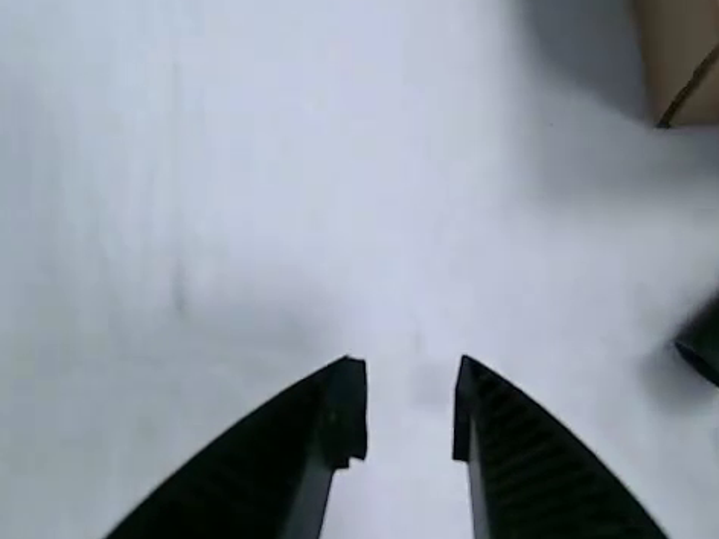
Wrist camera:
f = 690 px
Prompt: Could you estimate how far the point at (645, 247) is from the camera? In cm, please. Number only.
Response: 17.7

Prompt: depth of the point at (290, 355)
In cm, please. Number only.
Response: 18.7

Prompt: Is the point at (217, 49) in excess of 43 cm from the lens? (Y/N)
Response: N

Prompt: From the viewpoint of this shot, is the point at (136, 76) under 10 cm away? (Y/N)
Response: N

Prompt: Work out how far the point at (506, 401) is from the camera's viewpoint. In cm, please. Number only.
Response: 12.1

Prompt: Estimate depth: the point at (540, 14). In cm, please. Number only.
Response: 19.4

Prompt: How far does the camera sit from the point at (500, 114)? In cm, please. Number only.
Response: 19.1

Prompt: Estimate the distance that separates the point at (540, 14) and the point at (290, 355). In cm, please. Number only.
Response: 11.9

